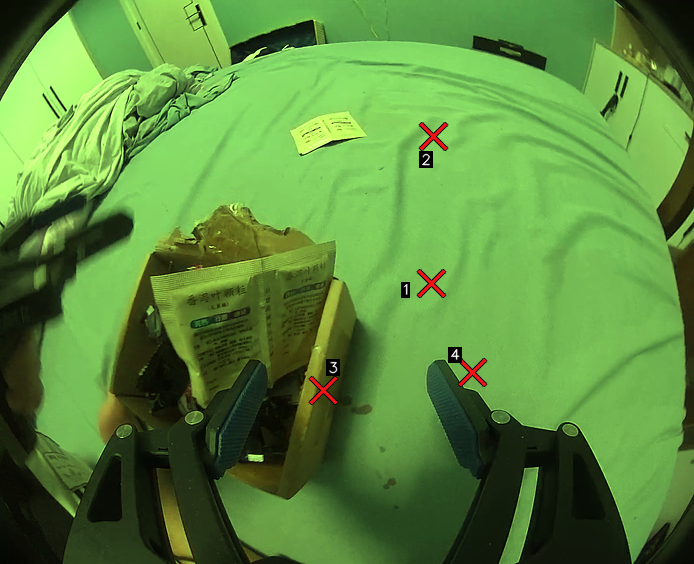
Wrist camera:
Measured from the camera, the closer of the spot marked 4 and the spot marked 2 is the spot marked 4.
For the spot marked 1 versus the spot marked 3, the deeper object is the spot marked 1.
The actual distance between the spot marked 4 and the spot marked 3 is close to 116 millimetres.
